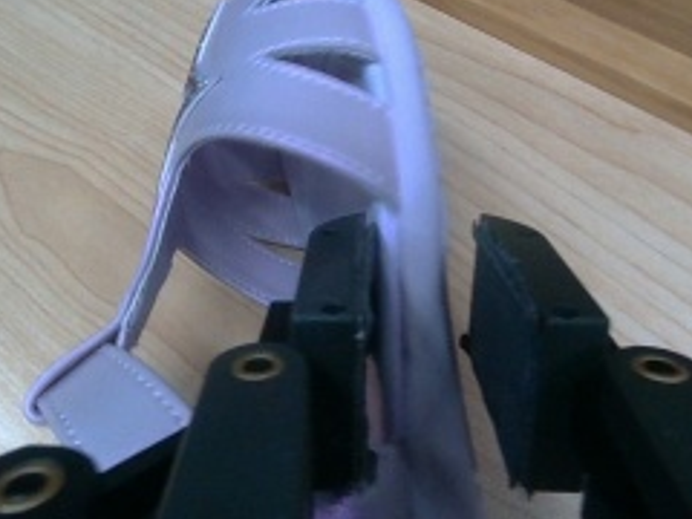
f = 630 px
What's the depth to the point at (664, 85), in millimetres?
186
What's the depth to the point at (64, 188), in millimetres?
180
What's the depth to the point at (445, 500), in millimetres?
90
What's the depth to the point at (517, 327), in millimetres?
80
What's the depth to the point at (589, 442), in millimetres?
75
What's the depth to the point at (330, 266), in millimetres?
86
